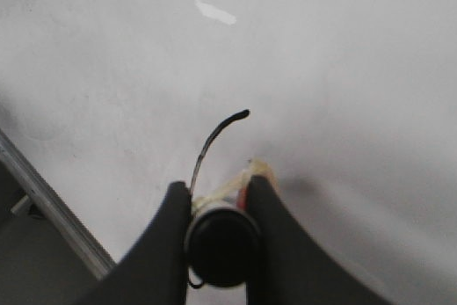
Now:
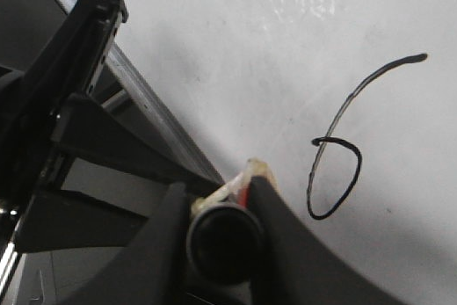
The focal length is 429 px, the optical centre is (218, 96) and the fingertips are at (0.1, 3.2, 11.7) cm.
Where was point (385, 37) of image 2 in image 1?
[214, 96]
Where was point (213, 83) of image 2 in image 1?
[87, 159]
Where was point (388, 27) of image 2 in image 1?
[216, 87]
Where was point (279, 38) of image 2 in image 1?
[134, 107]
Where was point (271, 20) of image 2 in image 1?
[124, 91]
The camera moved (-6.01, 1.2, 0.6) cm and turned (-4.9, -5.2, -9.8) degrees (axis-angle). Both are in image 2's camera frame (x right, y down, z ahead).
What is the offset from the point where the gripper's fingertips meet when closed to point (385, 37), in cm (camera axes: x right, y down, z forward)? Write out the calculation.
Same point in image 1: (214, 96)
Lens distortion: small
Corrected for the turn = (214, 96) rotated by (4.9, 5.2, 9.8) degrees = (256, 62)
Disparity in x = 256 - 385 = -129 px
Pixels from centre = 256 - 218 = 38 px
Depth = (focal length · move right - pixels from centre · move ahead) / disparity = (429 · (-6.01) - 38 · 0.6) / (-129) = (-2578.29 - 22.8) / (-129) = -2601.09 / (-129) = 20.2 cm
Right of the camera = (x - centre x) · depth / focal length = (385 - 218) · 20.2 / 429 = 7.9 cm
Down from the camera = (y - centre y) · depth / focal length = (37 - 96) · 20.2 / 429 = -2.8 cm
From the fingertips = (right, down, depth) - fingertips = (7.9, -2.8, 20.2) - (0.1, 3.2, 11.7) = (7.8, -6.0, 8.5) cm
Between the fingers? no
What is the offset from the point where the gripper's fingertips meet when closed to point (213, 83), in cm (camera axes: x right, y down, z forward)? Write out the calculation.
Same point in image 1: (87, 159)
Lens distortion: small
Corrected for the turn = (87, 159) rotated by (4.9, 5.2, 9.8) degrees = (124, 102)
Disparity in x = 124 - 213 = -89 px
Pixels from centre = 124 - 218 = -94 px
Depth = (focal length · move right - pixels from centre · move ahead) / disparity = (429 · (-6.01) - (-94) · 0.6) / (-89) = (-2578.29 - (-56.4)) / (-89) = -2521.89 / (-89) = 28.3 cm
Right of the camera = (x - centre x) · depth / focal length = (213 - 218) · 28.3 / 429 = -0.3 cm
Down from the camera = (y - centre y) · depth / focal length = (83 - 96) · 28.3 / 429 = -0.9 cm
From the fingertips = (right, down, depth) - fingertips = (-0.3, -0.9, 28.3) - (0.1, 3.2, 11.7) = (-0.4, -4.1, 16.6) cm
Between the fingers? no
